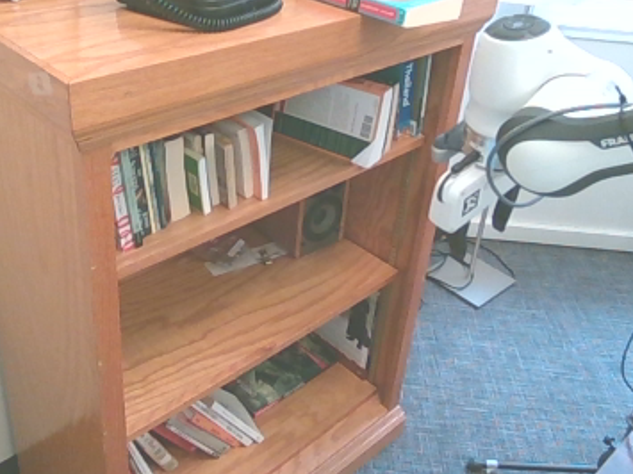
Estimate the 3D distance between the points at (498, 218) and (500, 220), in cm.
0.3
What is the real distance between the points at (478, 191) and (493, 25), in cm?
21.1
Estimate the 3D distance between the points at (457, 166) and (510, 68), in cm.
13.7
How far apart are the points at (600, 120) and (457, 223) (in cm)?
25.8
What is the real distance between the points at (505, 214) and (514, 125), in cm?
30.8
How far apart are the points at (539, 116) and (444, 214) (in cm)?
20.7
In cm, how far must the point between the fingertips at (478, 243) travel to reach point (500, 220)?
4.5
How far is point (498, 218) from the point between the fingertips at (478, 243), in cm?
4.5
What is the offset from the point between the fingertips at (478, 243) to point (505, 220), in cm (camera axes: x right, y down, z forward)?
3.5, -3.3, -0.6
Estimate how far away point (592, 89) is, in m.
0.73
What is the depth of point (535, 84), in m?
0.78
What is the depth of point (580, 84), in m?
0.74
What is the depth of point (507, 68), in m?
0.77
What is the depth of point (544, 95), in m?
0.74
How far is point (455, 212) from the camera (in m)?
0.87
